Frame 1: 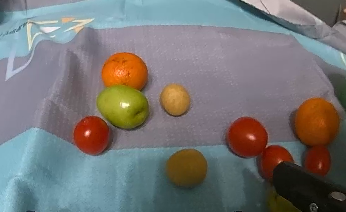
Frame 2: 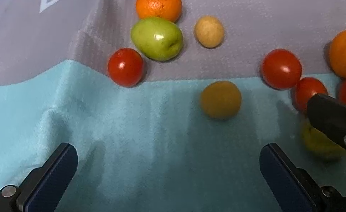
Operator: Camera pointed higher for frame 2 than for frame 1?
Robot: no
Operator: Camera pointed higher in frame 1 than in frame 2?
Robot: yes
